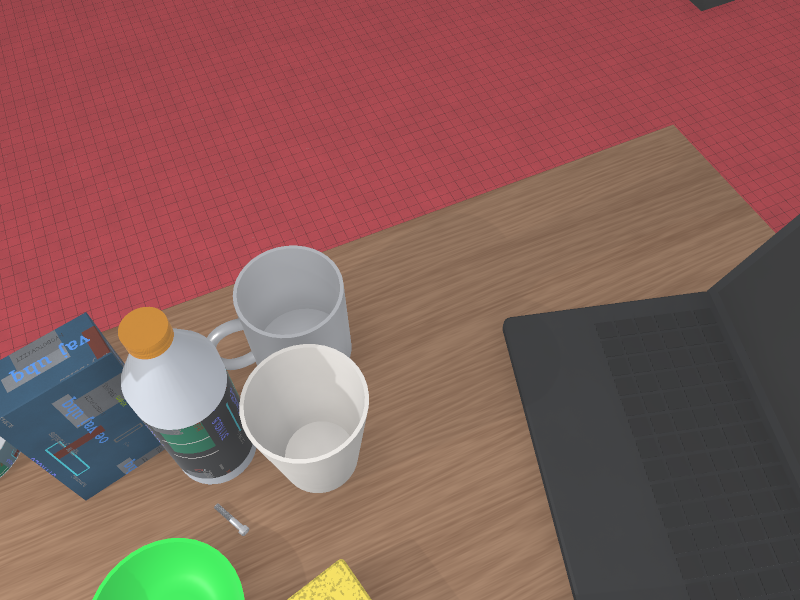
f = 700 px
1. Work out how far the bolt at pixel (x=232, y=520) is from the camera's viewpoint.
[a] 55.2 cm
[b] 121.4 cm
a
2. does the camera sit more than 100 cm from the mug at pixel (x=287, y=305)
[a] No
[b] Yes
a
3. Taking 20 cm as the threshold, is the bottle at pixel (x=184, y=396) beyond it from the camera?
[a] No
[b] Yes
b
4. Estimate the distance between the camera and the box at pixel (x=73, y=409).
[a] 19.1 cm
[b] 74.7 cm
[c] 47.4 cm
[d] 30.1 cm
c
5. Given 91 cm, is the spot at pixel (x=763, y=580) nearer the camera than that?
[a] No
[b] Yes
b
